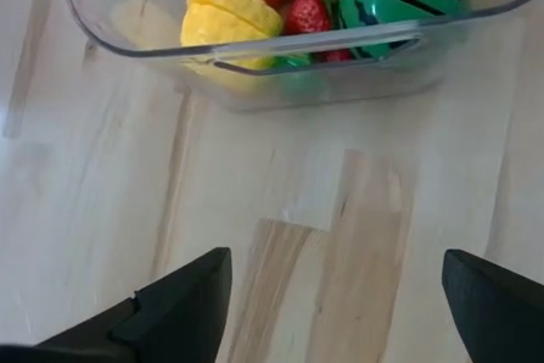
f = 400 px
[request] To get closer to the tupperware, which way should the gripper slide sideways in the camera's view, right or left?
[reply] left
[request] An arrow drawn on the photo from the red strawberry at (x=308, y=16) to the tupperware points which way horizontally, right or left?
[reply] left
